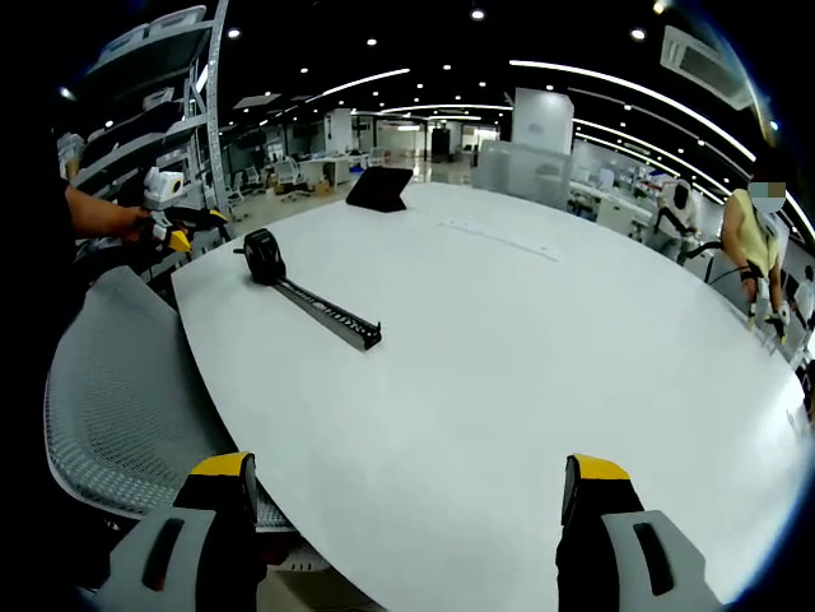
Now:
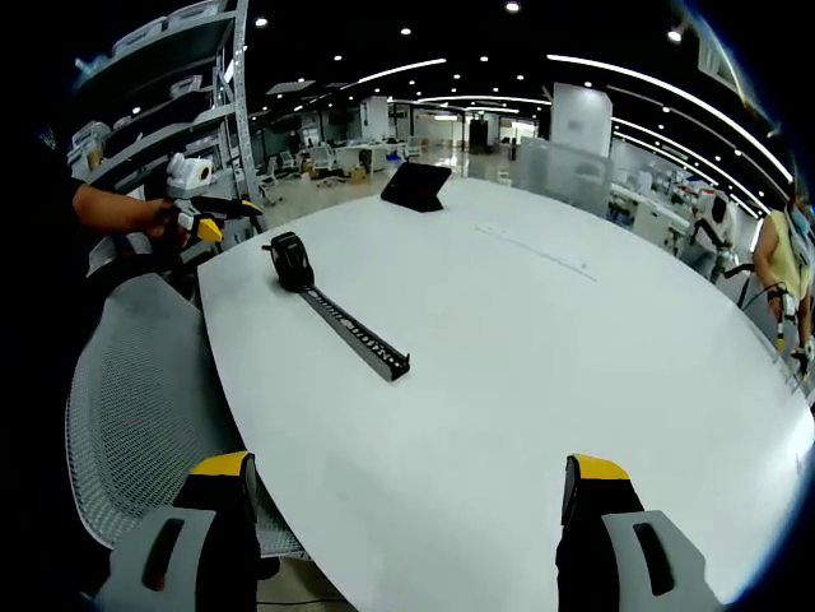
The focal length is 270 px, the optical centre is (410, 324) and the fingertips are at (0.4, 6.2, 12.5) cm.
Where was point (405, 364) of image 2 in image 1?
[377, 333]
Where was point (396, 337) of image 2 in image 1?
[367, 315]
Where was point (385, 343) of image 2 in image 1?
[356, 317]
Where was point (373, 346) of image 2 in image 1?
[346, 321]
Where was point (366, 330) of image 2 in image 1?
[337, 309]
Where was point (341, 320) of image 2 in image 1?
[314, 304]
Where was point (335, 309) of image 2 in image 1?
[307, 295]
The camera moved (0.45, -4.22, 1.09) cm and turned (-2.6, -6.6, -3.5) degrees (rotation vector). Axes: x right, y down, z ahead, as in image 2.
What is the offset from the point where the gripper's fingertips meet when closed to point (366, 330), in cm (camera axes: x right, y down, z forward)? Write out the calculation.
Match in image 1: (337, 309)
Lens distortion: small
With the camera's turn undone = (337, 309) rotated by (2.6, 6.6, 3.5) degrees = (371, 294)
Disparity in y = 294 - 330 = -36 px
Pixels from centre = 294 - 324 = -30 px
Depth = (focal length × move down - pixels from centre × move ahead) / disparity = (270 × (-4.22) - (-30) × 1.09) / (-36) = (-1139.4 - (-32.7)) / (-36) = -1106.7 / (-36) = 30.7 cm
Right of the camera = (x - centre x) × depth / focal length = (366 - 410) × 30.7 / 270 = -5.0 cm
Down from the camera = (y - centre y) × depth / focal length = (330 - 324) × 30.7 / 270 = 0.7 cm
From the fingertips = (right, down, depth) - fingertips = (-5.0, 0.7, 30.7) - (0.4, 6.2, 12.5) = (-5.4, -5.5, 18.2) cm
Is that point where the fingertips would close? no
